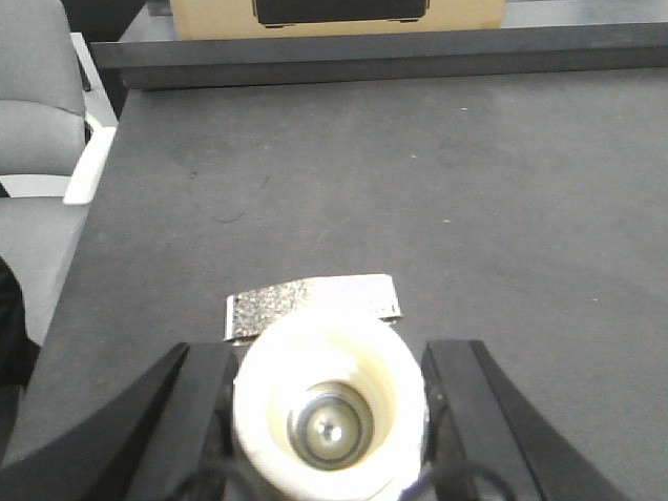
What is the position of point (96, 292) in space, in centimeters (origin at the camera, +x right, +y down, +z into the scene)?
(-25.2, 4.4, 54.9)

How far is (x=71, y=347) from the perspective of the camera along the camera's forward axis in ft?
1.67

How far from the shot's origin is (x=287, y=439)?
0.363 feet

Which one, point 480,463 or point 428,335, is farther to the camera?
point 428,335

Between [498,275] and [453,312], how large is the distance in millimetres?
72

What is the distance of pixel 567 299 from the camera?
21.53 inches

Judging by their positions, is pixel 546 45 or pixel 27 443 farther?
pixel 546 45

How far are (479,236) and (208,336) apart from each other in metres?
0.32

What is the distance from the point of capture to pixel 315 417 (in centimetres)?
12.1

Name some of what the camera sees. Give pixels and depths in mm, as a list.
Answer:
- grey seat (38, 124): 986 mm
- valve (329, 360): 126 mm

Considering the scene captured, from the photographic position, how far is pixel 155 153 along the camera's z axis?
2.253 feet

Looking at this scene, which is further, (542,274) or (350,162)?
(350,162)

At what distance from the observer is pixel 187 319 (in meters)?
0.53

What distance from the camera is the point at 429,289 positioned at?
55.4cm

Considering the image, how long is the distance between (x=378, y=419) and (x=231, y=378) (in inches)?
1.27

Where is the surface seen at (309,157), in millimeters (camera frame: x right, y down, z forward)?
(-33, -124, 680)

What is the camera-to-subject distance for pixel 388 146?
27.29 inches

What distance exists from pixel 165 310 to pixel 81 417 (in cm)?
12.2
